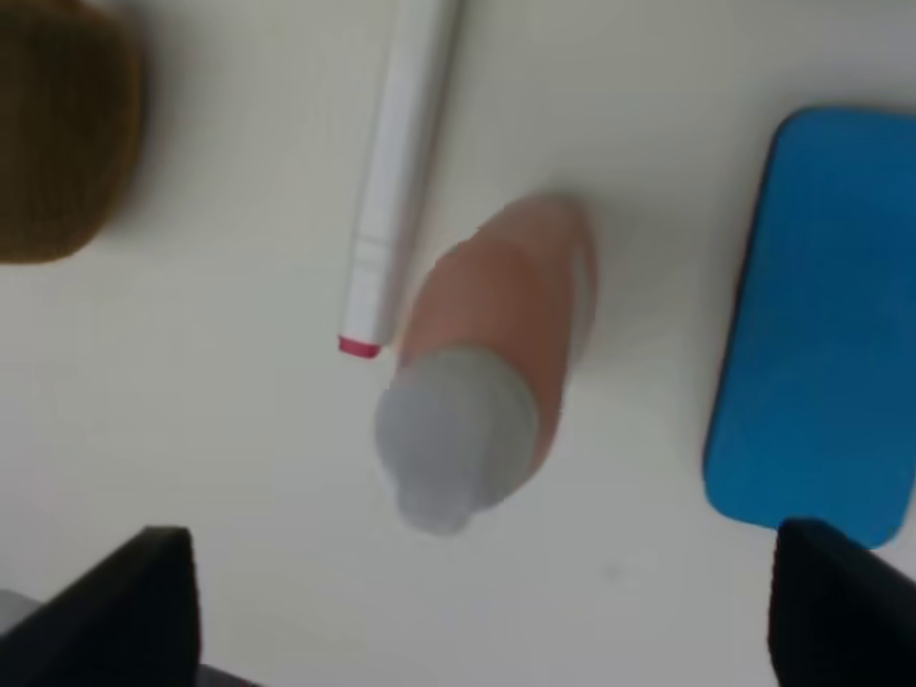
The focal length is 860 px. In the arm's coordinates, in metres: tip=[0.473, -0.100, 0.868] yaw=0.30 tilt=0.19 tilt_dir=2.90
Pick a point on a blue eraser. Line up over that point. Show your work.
Blue eraser: at (815, 388)
Spot straight below the gripper: (508, 494)
Error right in the image: about 0.068 m
Error up in the image: about -0.010 m, ignoring height (the point only appears above the landing spot because of the viewpoint)
Image right, in the arm's axes = (cos(yaw), sin(yaw)) = (cos(0.30), sin(0.30)) = (0.955, 0.296)
Image up, in the arm's axes = (-sin(yaw), cos(yaw)) = (-0.296, 0.955)
Move = error right * image right + error up * image up = 0.068 * (0.955, 0.296) + (-0.010) * (-0.296, 0.955) = (0.068, 0.011) m
New position = tip + move = (0.473, -0.100) + (0.068, 0.011) = (0.541, -0.089) m
Length of the move = sqrt(0.068^2 + 0.011^2) = 0.069 m
Lined up to begin with (within 0.02 m)? 0.069 >= 0.02, so no
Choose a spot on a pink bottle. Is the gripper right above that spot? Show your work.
Pink bottle: at (494, 337)
Spot straight below the gripper: (508, 494)
Error right in the image: about -0.005 m
Error up in the image: about 0.020 m
Image right, in the arm's axes = (cos(yaw), sin(yaw)) = (cos(0.30), sin(0.30)) = (0.955, 0.296)
Image up, in the arm's axes = (-sin(yaw), cos(yaw)) = (-0.296, 0.955)
Move = error right * image right + error up * image up = -0.005 * (0.955, 0.296) + 0.020 * (-0.296, 0.955) = (-0.011, 0.018) m
New position = tip + move = (0.473, -0.100) + (-0.011, 0.018) = (0.462, -0.082) m
Length of the move = sqrt((-0.011)^2 + 0.018^2) = 0.021 m
Lined up (within 0.02 m)? 0.021 >= 0.02, so no
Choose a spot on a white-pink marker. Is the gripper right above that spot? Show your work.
White-pink marker: at (404, 159)
Spot straight below the gripper: (508, 494)
Error right in the image: about -0.041 m
Error up in the image: about 0.045 m
Image right, in the arm's axes = (cos(yaw), sin(yaw)) = (cos(0.30), sin(0.30)) = (0.955, 0.296)
Image up, in the arm's axes = (-sin(yaw), cos(yaw)) = (-0.296, 0.955)
Move = error right * image right + error up * image up = -0.041 * (0.955, 0.296) + 0.045 * (-0.296, 0.955) = (-0.052, 0.031) m
New position = tip + move = (0.473, -0.100) + (-0.052, 0.031) = (0.421, -0.069) m
Length of the move = sqrt((-0.052)^2 + 0.031^2) = 0.061 m
Lined up (within 0.02 m)? 0.061 >= 0.02, so no
